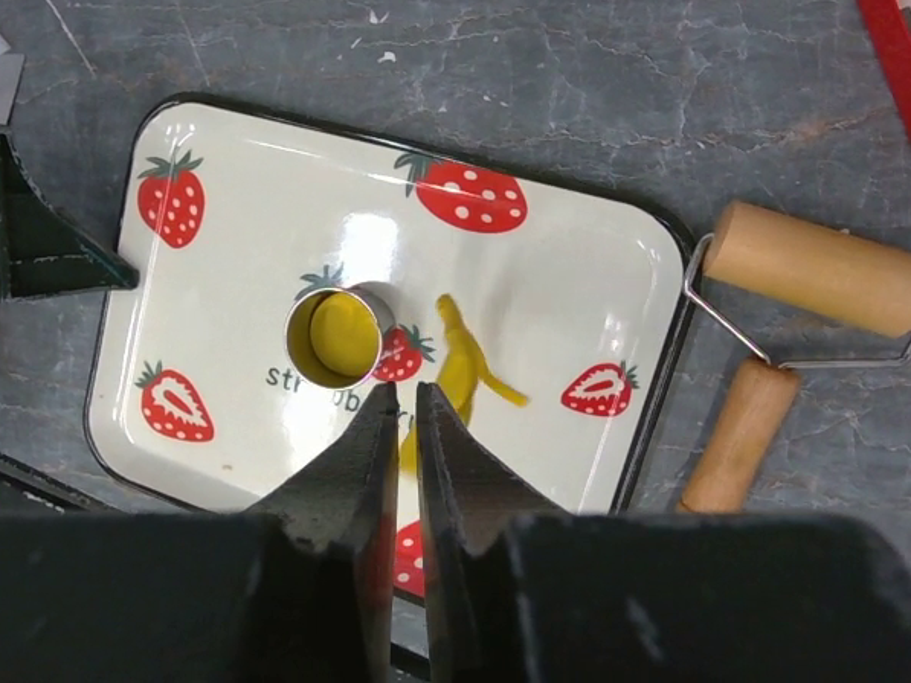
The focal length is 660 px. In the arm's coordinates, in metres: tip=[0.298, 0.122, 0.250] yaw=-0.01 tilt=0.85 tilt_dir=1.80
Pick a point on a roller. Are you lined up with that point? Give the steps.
Roller: pixel (846, 278)
Where the gripper would land if lowered straight down: (523, 321)
Error right in the picture ≈ 0.153 m
Error up in the picture ≈ 0.026 m
Picture right, in the arm's axes = (cos(yaw), sin(yaw)) = (cos(-0.01), sin(-0.01)) = (1.000, -0.010)
Picture up, in the arm's axes = (-sin(yaw), cos(yaw)) = (0.010, 1.000)
Move = error right * picture right + error up * picture up = 0.153 * (1.000, -0.010) + 0.026 * (0.010, 1.000) = (0.153, 0.024) m
Target = tip + move = (0.298, 0.122) + (0.153, 0.024) = (0.451, 0.146) m
Distance to move = sqrt(0.153^2 + 0.024^2) = 0.155 m
Lined up (within 0.02 m)? 0.155 >= 0.02, so no
